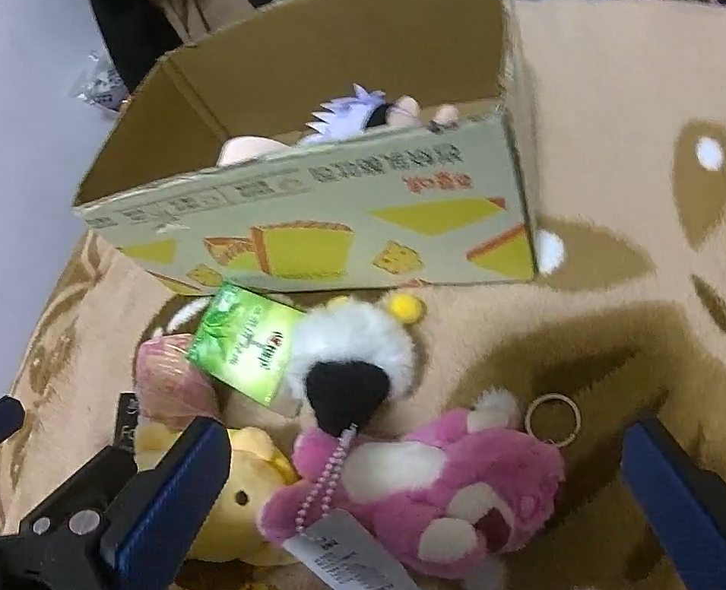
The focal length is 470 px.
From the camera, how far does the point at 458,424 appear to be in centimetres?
18.5

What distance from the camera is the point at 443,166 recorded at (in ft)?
0.524

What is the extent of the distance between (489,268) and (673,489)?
156 mm

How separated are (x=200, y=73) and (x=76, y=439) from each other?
0.298 m

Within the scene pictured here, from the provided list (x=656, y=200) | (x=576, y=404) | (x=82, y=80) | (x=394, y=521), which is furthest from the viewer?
(x=82, y=80)

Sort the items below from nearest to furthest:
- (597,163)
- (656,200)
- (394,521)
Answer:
(394,521) → (656,200) → (597,163)

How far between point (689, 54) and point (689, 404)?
26.7cm

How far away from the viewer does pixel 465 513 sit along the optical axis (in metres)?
0.146

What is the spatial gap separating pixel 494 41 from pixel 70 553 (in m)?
0.299

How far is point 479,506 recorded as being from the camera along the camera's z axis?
0.147m

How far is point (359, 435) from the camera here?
20.2cm

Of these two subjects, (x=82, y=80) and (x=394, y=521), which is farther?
(x=82, y=80)

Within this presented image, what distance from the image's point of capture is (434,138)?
5.81 inches

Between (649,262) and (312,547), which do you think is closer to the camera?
(312,547)

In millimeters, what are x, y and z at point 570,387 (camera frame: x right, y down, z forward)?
(92, 42, 193)

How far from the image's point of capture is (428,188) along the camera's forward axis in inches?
6.81

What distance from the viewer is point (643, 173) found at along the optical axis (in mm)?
225

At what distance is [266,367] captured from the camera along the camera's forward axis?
23.5 cm

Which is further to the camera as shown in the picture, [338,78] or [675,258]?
[338,78]

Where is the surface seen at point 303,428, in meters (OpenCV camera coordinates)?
(-0.033, 0.071, 0.243)

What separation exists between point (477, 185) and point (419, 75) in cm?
15.6

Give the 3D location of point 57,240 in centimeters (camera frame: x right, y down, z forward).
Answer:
(-84.9, -14.1, 109.0)

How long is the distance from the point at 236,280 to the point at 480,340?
0.149m
